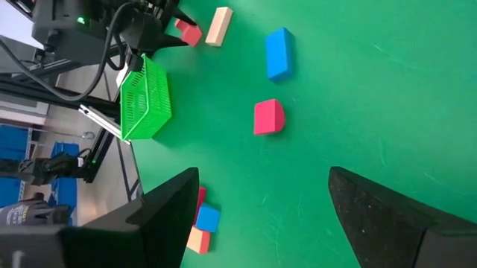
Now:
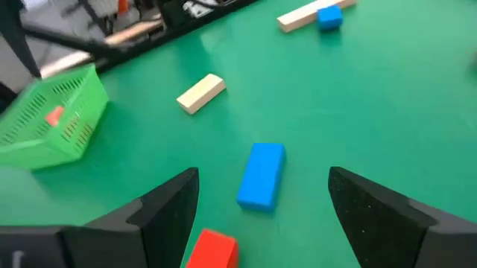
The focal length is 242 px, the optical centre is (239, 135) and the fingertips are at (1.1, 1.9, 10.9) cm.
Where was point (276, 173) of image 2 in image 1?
[285, 47]
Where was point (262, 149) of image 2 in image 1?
[271, 37]
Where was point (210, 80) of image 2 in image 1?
[220, 12]
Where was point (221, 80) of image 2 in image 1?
[226, 7]
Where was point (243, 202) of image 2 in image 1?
[271, 77]
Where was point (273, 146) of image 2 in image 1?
[278, 31]
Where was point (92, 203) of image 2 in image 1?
[197, 144]
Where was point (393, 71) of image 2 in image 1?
out of view
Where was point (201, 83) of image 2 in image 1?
[215, 18]
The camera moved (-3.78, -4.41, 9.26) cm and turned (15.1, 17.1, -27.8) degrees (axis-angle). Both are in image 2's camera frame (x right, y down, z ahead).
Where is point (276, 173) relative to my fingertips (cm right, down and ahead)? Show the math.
In image 1: (285, 47)
Lens distortion: small
Without the rotation = (285, 47) rotated by (-15.1, -17.1, 27.8) degrees = (232, 126)
Parallax in y = 126 - 173 = -47 px
Pixels from centre = 126 - 135 = -9 px
Depth = (focal length * move down - pixels from centre * move ahead) / parallax = (242 * (-4.41) - (-9) * 9.26) / (-47) = (-1067.22 - (-83.34)) / (-47) = -983.88 / (-47) = 20.9 cm
Right of the camera = (x - centre x) * depth / focal length = (276 - 239) * 20.9 / 242 = 3.2 cm
Down from the camera = (y - centre y) * depth / focal length = (173 - 135) * 20.9 / 242 = 3.3 cm
Offset = (right, down, depth) - fingertips = (3.2, 3.3, 20.9) - (1.1, 1.9, 10.9) = (2.1, 1.4, 10.0) cm
Between the fingers? no
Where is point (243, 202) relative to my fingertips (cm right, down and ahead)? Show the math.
In image 1: (271, 77)
Lens distortion: small
Without the rotation = (271, 77) rotated by (-15.1, -17.1, 27.8) degrees = (208, 144)
Parallax in y = 144 - 202 = -58 px
Pixels from centre = 144 - 135 = 9 px
Depth = (focal length * move down - pixels from centre * move ahead) / parallax = (242 * (-4.41) - 9 * 9.26) / (-58) = (-1067.22 - 83.34) / (-58) = -1150.56 / (-58) = 19.8 cm
Right of the camera = (x - centre x) * depth / focal length = (243 - 239) * 19.8 / 242 = 0.3 cm
Down from the camera = (y - centre y) * depth / focal length = (202 - 135) * 19.8 / 242 = 5.5 cm
Offset = (right, down, depth) - fingertips = (0.3, 5.5, 19.8) - (1.1, 1.9, 10.9) = (-0.8, 3.6, 8.9) cm
Between the fingers? no
